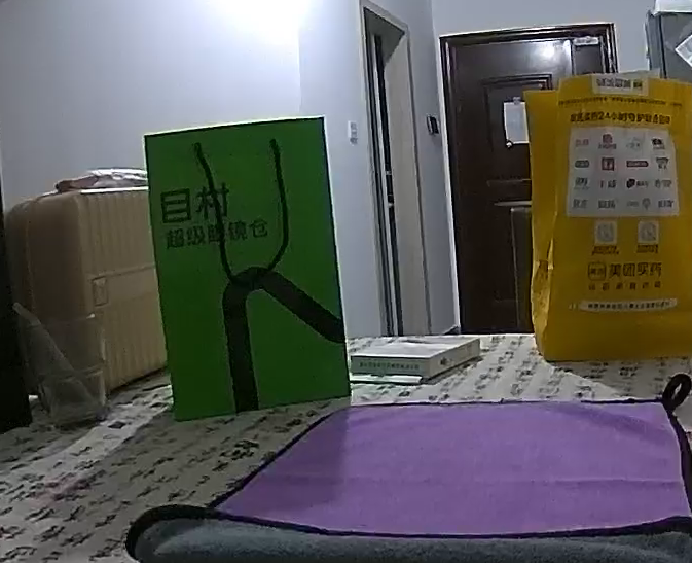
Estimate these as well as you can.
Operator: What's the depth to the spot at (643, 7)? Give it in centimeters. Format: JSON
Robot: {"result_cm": 461.3}
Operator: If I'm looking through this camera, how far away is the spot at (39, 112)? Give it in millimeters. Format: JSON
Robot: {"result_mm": 3665}
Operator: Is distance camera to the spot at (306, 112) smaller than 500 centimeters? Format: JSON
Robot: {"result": true}
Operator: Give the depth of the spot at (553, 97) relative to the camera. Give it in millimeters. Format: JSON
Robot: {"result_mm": 804}
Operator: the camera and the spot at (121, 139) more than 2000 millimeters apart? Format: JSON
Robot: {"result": true}
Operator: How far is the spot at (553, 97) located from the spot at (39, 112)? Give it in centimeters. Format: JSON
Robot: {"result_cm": 344.8}
